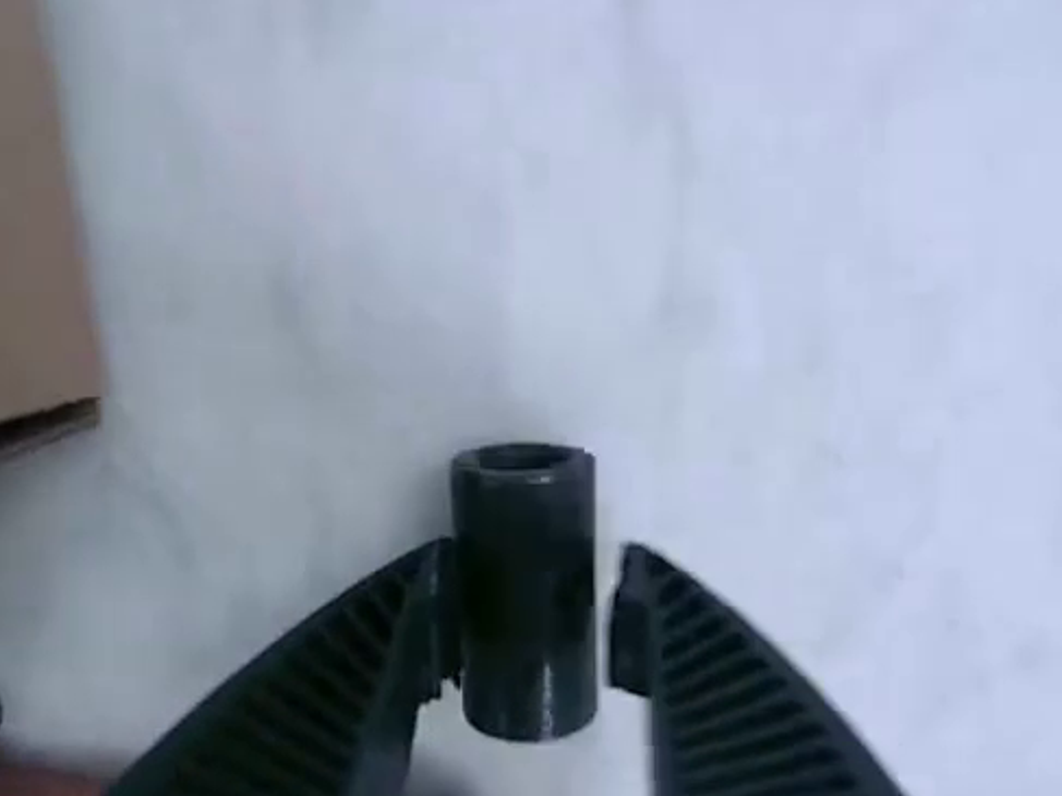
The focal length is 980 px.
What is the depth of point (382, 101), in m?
0.121
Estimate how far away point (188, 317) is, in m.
0.125
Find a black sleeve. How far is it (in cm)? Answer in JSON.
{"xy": [524, 574], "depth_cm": 11.8}
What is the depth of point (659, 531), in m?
0.130
